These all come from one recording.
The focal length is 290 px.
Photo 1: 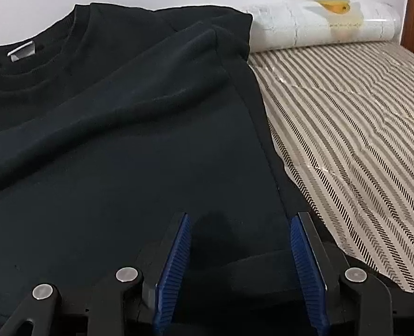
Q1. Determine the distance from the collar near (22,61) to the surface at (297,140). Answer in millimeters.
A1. 299 millimetres

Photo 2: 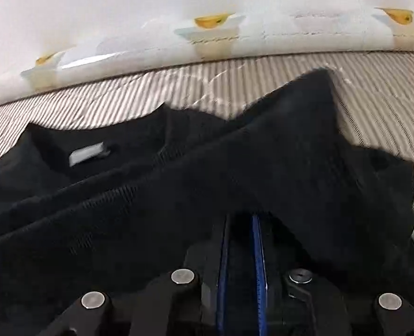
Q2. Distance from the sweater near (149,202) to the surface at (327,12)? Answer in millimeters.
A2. 317 millimetres

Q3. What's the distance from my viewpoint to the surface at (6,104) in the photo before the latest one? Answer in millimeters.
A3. 251 millimetres

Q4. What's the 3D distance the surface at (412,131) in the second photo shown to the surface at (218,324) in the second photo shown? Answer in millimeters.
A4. 255 millimetres

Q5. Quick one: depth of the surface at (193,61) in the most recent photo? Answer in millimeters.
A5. 334 millimetres

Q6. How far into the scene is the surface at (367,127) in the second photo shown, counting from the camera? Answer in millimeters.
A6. 233 millimetres

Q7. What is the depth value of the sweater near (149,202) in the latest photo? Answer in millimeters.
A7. 149 millimetres

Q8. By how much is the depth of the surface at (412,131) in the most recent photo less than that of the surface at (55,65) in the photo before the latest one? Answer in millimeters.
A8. 39 millimetres

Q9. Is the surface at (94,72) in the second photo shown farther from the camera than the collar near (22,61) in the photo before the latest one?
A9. yes

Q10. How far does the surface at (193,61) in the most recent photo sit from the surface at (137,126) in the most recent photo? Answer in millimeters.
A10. 130 millimetres

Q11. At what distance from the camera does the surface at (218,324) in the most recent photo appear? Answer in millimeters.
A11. 68 millimetres

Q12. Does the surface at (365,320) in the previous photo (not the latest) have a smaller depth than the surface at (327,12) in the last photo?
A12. yes

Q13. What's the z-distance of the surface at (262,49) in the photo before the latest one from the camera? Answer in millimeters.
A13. 286 millimetres

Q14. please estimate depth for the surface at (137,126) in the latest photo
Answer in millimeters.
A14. 254 millimetres

